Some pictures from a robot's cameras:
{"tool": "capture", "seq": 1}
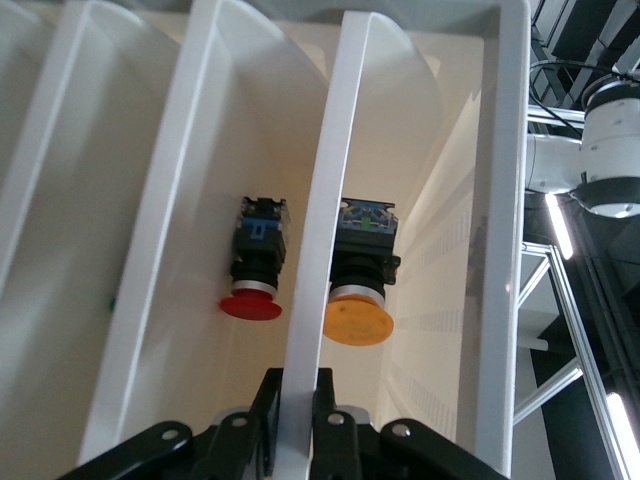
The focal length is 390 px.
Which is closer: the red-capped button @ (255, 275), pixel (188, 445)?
pixel (188, 445)

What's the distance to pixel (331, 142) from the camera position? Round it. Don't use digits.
fifteen centimetres

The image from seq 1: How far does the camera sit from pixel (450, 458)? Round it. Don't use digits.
ten centimetres

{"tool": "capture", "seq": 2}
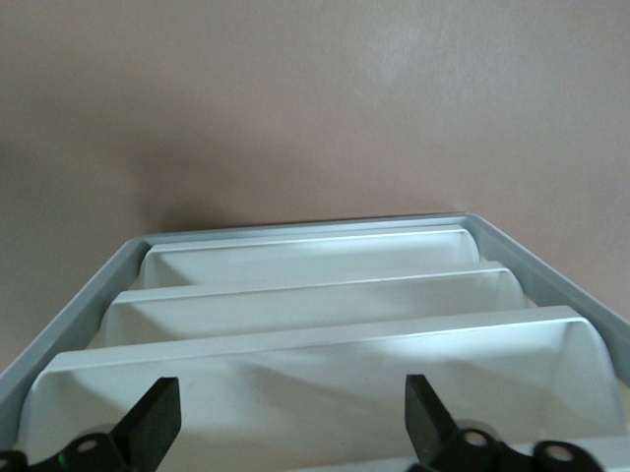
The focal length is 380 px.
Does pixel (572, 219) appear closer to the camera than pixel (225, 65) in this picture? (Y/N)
N

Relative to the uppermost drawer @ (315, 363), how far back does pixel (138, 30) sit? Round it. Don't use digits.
eight centimetres

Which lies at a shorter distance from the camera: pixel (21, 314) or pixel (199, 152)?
pixel (199, 152)

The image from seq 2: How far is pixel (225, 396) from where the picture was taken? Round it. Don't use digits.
eighteen centimetres

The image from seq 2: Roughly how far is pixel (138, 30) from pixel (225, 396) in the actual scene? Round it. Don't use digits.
twenty-four centimetres

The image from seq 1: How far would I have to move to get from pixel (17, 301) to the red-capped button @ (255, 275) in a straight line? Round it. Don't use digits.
twelve centimetres

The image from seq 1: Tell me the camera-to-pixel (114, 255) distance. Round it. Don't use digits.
twenty-three centimetres

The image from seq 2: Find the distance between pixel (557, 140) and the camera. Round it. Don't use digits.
thirty centimetres

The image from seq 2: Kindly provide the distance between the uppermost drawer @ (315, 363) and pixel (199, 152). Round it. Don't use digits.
nineteen centimetres

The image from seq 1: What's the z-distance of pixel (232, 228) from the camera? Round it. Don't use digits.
twenty-five centimetres

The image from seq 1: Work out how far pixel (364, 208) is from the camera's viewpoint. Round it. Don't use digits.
twenty-three centimetres

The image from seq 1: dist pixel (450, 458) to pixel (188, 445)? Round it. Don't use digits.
seven centimetres

